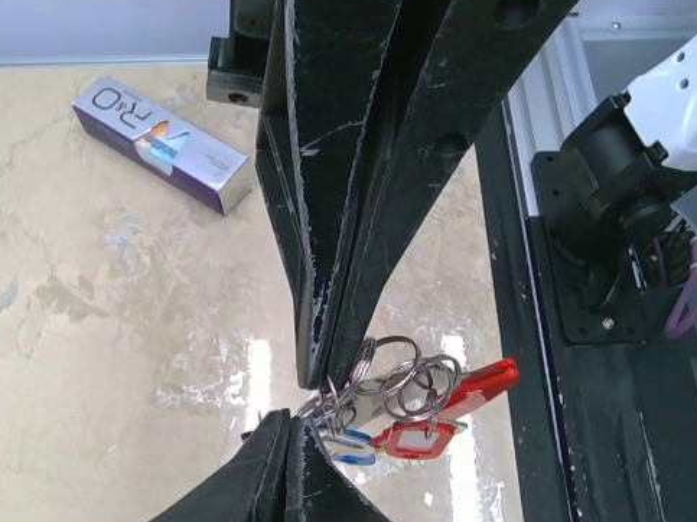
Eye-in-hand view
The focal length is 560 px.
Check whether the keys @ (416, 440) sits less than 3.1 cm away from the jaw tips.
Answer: no
